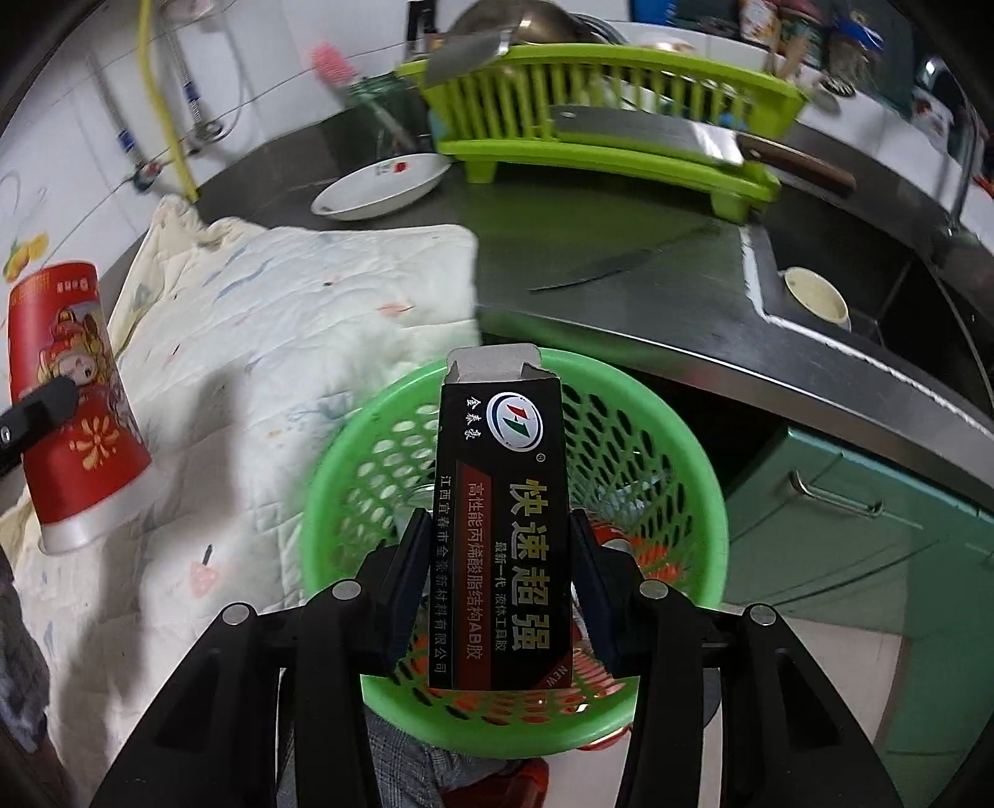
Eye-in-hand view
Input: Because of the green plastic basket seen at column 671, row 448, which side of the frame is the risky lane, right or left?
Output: Right
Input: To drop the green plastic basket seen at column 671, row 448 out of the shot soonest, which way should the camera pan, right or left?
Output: Left
